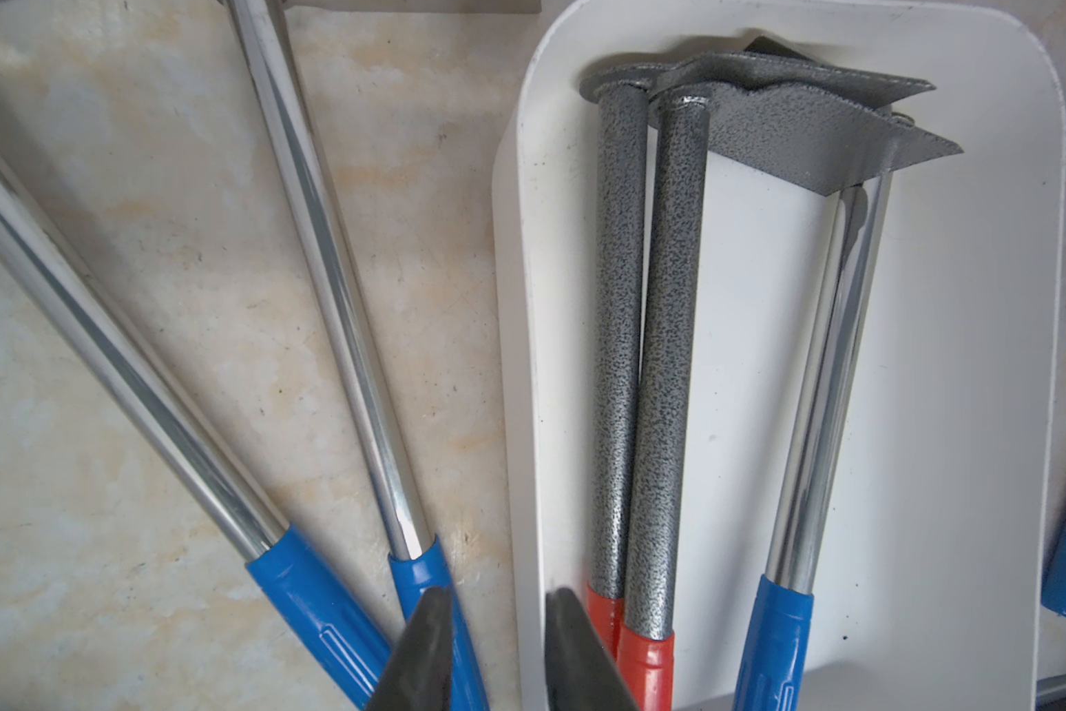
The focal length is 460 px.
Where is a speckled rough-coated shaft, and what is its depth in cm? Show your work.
Location: (683, 106)
Edge pixels: (651, 639), (682, 87)
Size in the image = sqrt((682 - 651)**2 + (639 - 87)**2) = 553 px
Physical size ~ 23.3 cm
Depth = focal length * physical size / size in the image = 460 * 23.3 / 553 = 19.4 cm
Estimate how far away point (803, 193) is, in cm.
26.0
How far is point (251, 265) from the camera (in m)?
0.209
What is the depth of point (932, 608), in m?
0.264
